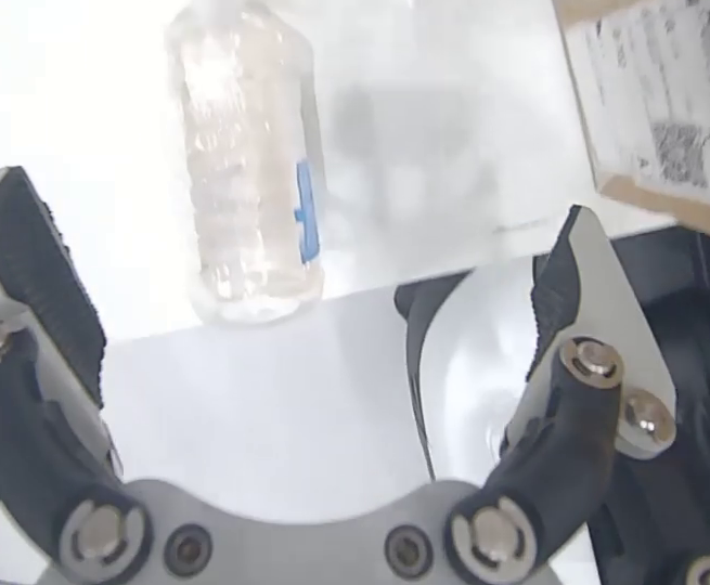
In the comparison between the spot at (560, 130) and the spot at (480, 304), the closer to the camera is the spot at (560, 130).
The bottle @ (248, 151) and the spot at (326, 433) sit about 90.6 centimetres from each other.
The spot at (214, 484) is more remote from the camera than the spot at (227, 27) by 88.2 centimetres.
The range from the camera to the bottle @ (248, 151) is 21.4 centimetres.
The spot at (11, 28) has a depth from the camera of 23.3 centimetres.
